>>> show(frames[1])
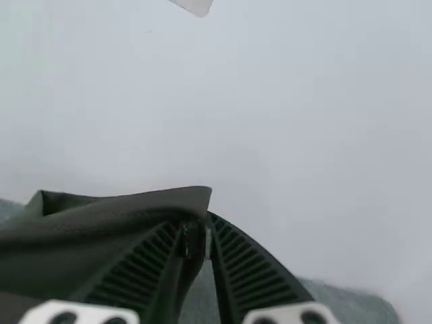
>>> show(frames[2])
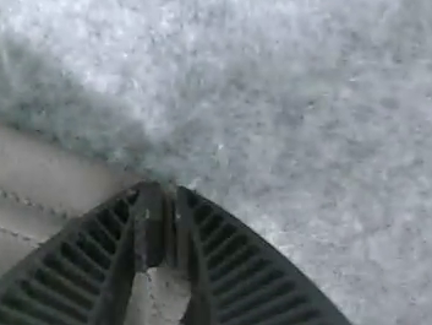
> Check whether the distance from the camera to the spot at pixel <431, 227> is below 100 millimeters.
Nope
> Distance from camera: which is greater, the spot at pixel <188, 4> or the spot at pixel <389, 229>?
The spot at pixel <389, 229> is the more distant one.
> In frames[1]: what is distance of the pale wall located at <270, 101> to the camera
Maybe 378 millimeters.
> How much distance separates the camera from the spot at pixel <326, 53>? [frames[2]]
Roughly 115 millimeters from the viewpoint.
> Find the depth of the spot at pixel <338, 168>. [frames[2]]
The depth is 126 millimeters.
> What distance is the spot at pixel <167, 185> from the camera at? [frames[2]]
That's 126 millimeters.
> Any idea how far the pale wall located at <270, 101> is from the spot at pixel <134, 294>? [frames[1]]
That's roughly 326 millimeters.
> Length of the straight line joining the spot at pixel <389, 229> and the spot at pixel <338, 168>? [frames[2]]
I'd say 21 millimeters.
